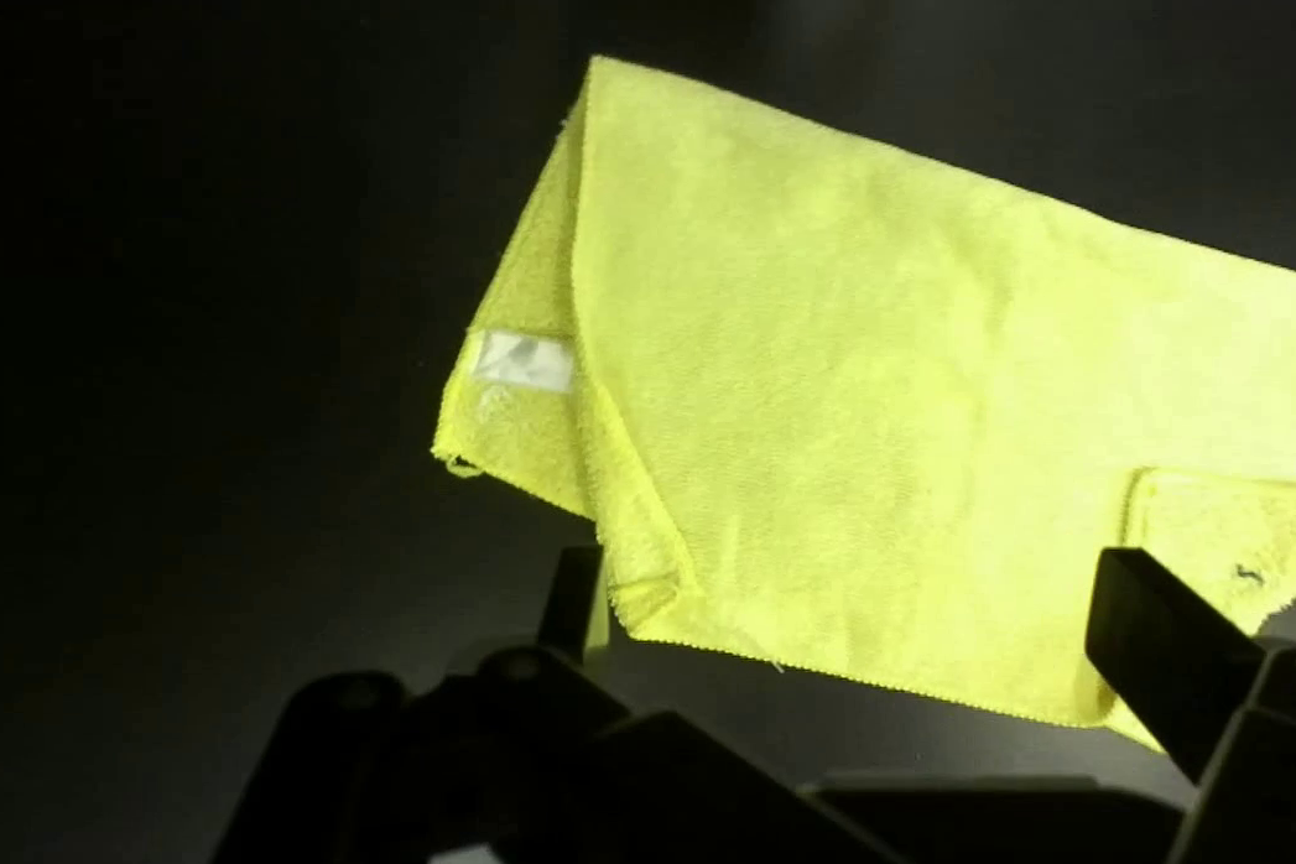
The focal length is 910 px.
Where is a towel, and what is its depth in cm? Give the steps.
Pixel: (900, 348)
Edge pixels: (852, 679), (1009, 185)
Size in the image = √((1009 - 852)² + (679 - 185)²) = 518 px
Actual size ≈ 18.8 cm
Distance from the camera = focal length × actual size / size in the image = 910 × 18.8 / 518 = 33.0 cm
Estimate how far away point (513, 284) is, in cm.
33.1
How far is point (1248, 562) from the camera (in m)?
0.336
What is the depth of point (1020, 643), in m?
0.324
